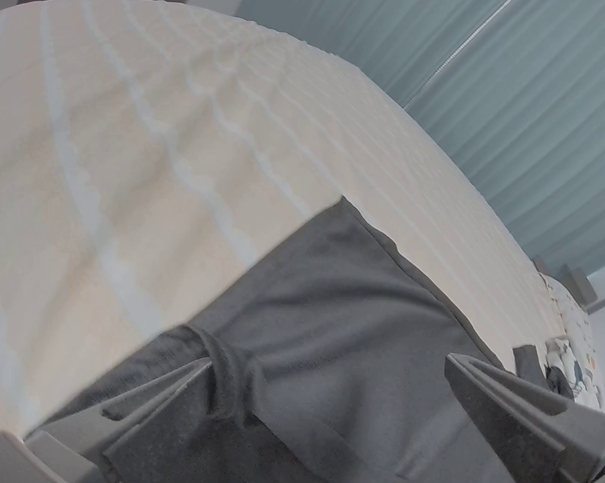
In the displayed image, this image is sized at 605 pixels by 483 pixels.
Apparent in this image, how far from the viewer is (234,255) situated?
0.160m

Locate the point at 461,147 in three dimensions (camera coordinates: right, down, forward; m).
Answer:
(0.939, -0.578, 1.185)

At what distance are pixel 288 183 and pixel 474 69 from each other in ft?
4.817

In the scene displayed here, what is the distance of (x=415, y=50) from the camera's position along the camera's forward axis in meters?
1.054

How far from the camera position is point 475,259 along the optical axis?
39.9 centimetres

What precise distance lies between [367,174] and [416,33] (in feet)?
4.545

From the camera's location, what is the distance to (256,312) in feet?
0.467

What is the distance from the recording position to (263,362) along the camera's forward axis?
12.7 centimetres

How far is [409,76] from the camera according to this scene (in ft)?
3.787

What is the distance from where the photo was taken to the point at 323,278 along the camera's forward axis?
180 millimetres

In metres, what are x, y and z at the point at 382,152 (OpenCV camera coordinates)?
(0.150, -0.174, 0.428)

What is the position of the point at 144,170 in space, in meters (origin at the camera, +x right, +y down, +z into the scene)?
(-0.112, -0.049, 0.150)

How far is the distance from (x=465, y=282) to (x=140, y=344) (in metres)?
0.404

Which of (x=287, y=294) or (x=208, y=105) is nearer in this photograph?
(x=287, y=294)

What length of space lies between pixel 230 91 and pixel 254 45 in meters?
0.290

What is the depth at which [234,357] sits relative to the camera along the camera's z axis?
11.4 cm

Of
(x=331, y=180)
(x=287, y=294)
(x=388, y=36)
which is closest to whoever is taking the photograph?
(x=287, y=294)

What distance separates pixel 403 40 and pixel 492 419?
1.674 metres

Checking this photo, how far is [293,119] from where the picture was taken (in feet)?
1.034

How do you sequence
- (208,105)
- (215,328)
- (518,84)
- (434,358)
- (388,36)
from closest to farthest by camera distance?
(215,328)
(434,358)
(208,105)
(518,84)
(388,36)

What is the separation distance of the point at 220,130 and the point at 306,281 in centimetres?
17.1

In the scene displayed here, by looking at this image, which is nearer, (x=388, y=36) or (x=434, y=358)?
(x=434, y=358)

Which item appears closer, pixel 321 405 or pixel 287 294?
pixel 321 405
